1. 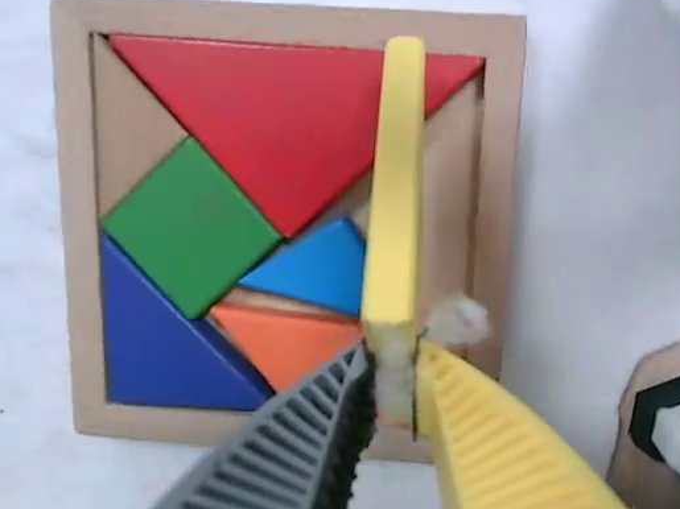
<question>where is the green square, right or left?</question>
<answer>Left</answer>
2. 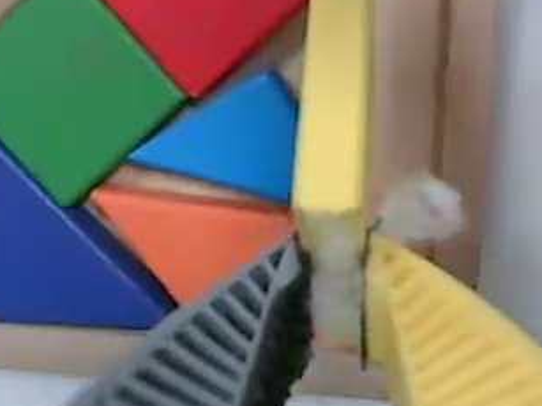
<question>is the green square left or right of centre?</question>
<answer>Left</answer>
